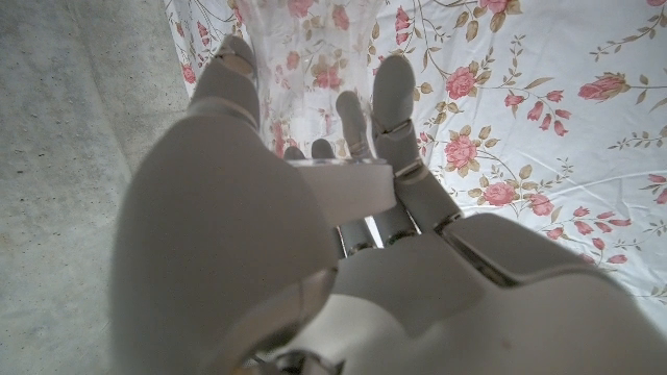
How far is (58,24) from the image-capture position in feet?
1.975

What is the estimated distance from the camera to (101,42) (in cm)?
67.9

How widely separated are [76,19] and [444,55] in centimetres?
93.7

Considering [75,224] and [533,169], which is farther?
[75,224]

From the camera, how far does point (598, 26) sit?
32.1 centimetres

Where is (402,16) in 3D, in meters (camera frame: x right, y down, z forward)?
(0.141, -0.309, 0.440)

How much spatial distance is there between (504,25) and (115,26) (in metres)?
1.000

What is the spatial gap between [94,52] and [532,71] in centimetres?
106.3

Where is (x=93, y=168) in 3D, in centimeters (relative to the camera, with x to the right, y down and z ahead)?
(-73.0, -7.0, 72.0)

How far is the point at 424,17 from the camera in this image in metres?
0.420

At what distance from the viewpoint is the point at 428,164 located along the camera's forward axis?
0.505 m

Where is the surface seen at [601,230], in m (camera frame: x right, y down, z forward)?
(0.469, 0.060, 0.398)

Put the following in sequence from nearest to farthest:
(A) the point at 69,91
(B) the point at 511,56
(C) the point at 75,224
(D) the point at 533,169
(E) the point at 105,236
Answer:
(B) the point at 511,56, (D) the point at 533,169, (A) the point at 69,91, (C) the point at 75,224, (E) the point at 105,236

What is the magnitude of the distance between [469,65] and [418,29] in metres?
0.112

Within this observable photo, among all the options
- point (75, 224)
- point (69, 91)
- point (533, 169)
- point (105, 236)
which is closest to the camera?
point (533, 169)

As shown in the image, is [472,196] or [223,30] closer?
[472,196]

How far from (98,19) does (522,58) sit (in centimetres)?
104.5

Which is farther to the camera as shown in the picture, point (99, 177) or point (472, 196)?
point (99, 177)

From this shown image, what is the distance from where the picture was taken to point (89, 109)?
68.5 cm

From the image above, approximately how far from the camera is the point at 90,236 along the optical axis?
2.474ft

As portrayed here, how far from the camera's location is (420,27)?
42.9cm

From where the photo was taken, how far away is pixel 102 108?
2.334 feet

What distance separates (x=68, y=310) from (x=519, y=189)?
1291 mm
